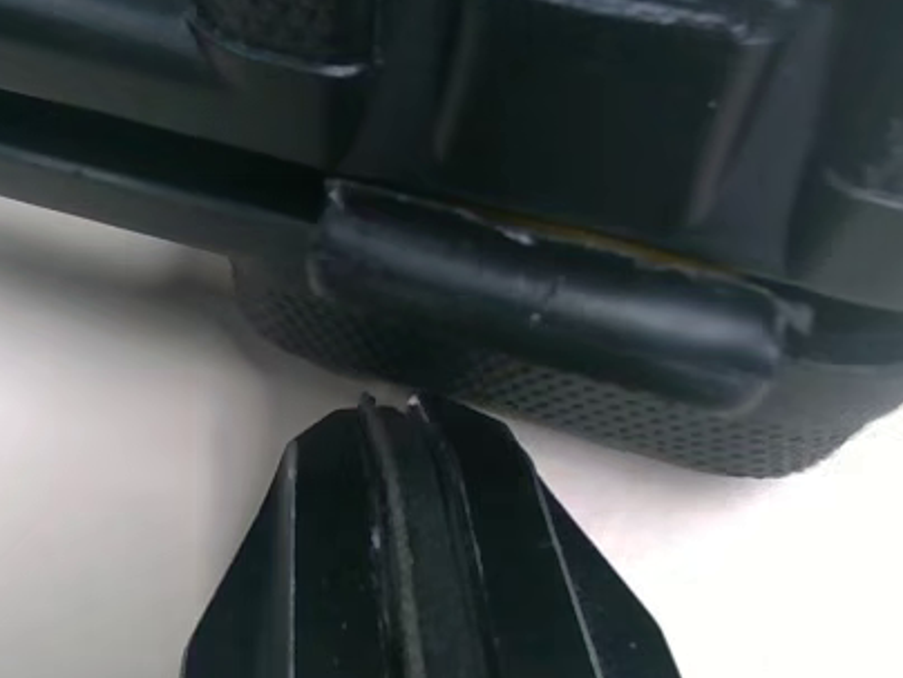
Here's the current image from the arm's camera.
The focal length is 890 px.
the latch located at x=546, y=307 depth value (cm)	6.6
physical length of the latch located at x=546, y=307 (cm)	3.6
